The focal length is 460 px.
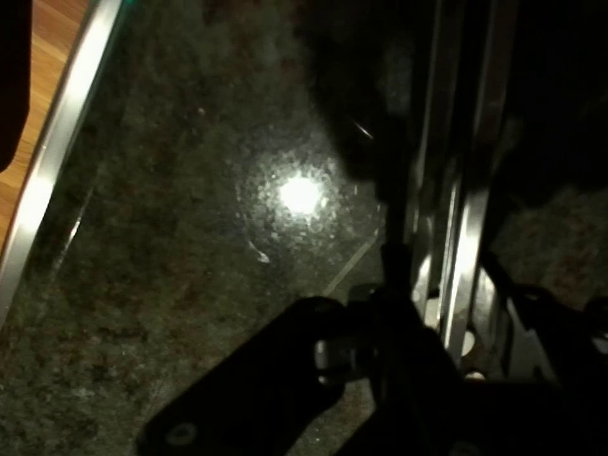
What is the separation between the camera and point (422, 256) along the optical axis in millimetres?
171

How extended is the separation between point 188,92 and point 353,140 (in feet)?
0.19

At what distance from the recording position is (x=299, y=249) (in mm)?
186

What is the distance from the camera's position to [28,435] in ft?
0.91

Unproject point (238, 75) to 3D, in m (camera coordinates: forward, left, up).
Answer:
(0.152, 0.021, 0.049)

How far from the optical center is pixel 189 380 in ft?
0.78

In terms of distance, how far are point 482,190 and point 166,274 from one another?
131 millimetres

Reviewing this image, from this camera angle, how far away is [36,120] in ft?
4.07

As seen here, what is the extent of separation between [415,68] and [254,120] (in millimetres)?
56

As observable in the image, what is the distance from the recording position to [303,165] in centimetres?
16.6

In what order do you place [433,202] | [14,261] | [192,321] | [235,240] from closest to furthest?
[433,202]
[235,240]
[192,321]
[14,261]

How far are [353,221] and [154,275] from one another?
0.09 meters

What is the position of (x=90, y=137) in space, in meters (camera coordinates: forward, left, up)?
(0.173, 0.075, 0.032)

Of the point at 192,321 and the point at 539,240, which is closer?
the point at 539,240

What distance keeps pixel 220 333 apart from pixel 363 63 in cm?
13.5

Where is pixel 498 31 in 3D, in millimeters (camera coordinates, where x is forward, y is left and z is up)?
(129, -56, 56)

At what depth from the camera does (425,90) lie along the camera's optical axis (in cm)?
14.5

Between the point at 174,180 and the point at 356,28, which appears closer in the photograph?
the point at 356,28

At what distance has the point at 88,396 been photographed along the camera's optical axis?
25.3 cm

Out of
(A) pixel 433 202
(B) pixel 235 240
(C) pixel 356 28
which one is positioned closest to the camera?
(C) pixel 356 28

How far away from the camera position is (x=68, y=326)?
0.739ft

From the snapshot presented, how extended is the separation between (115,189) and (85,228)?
0.03 m

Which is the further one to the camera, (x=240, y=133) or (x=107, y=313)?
(x=107, y=313)
